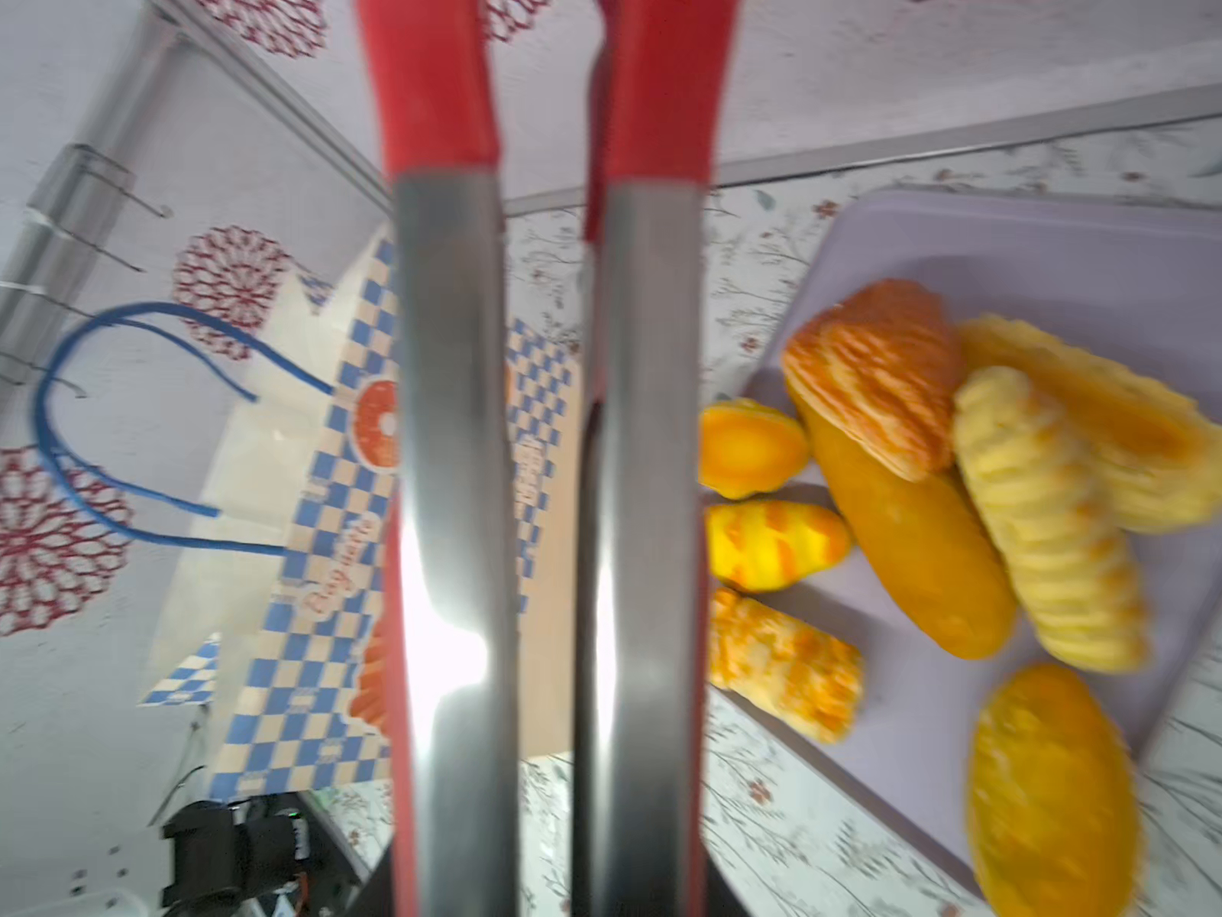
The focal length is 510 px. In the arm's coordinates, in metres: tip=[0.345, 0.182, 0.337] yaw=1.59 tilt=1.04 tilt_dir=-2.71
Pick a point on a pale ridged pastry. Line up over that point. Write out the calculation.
Pale ridged pastry: at (1037, 491)
Where the gripper would land: (809, 713)
Error right in the picture ≈ 0.126 m
Error up in the picture ≈ 0.088 m
Picture right, in the arm's axes = (cos(yaw), sin(yaw)) = (cos(1.59), sin(1.59)) = (-0.019, 1.000)
Picture up, in the arm's axes = (-sin(yaw), cos(yaw)) = (-1.000, -0.019)
Move = error right × picture right + error up × picture up = 0.126 × (-0.019, 1.000) + 0.088 × (-1.000, -0.019) = (-0.090, 0.124) m
Goal = tip + move = (0.345, 0.182) + (-0.090, 0.124) = (0.255, 0.306) m
Distance to move = √((-0.090)² + 0.124²) = 0.153 m
Lined up before the move (within 0.02 m)? 0.153 ≥ 0.02, so no
